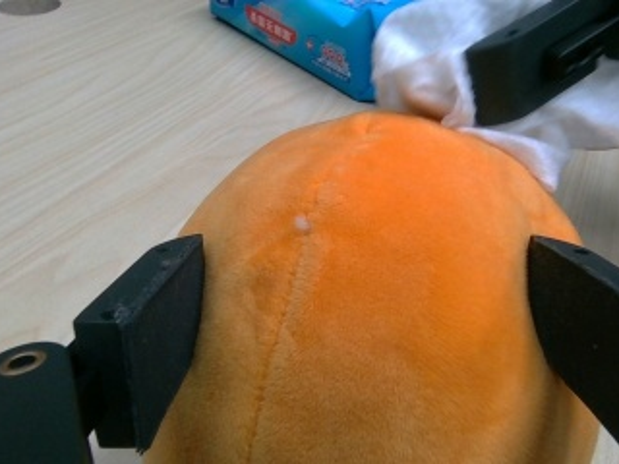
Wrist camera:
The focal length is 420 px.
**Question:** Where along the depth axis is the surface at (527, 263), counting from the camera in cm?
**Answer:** 8.7 centimetres, roughly.

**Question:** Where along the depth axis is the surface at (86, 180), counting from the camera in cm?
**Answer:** 22.5 centimetres, roughly.

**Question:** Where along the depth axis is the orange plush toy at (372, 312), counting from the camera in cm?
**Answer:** 7.4 centimetres, roughly.

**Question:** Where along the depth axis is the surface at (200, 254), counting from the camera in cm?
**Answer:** 8.8 centimetres, roughly.

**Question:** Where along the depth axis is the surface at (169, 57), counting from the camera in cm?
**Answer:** 32.3 centimetres, roughly.

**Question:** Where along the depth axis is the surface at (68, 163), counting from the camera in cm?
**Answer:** 23.4 centimetres, roughly.

